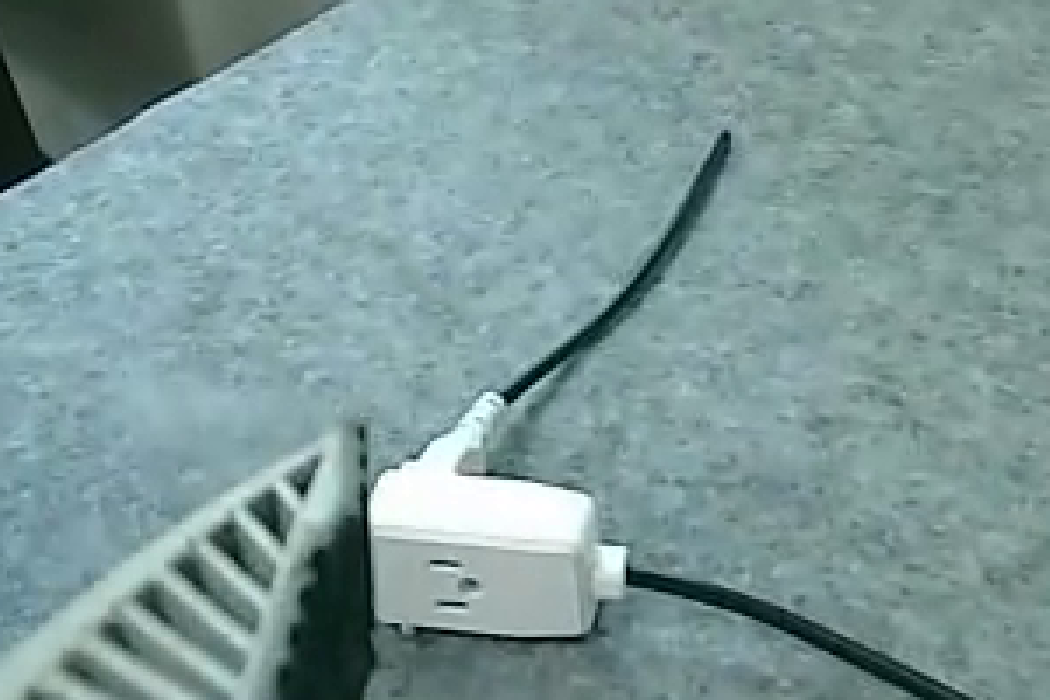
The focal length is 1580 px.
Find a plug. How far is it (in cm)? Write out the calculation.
Position in the image: (498, 558)
Endpoints: (488, 635), (502, 482)
Size in the image = sqrt((502 - 488)**2 + (635 - 482)**2) = 154 px
True size ~ 3.2 cm
Depth = focal length * true size / size in the image = 1580 * 3.2 / 154 = 32.8 cm
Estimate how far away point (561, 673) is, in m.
0.331
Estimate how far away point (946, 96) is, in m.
0.467
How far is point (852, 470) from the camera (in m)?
0.362
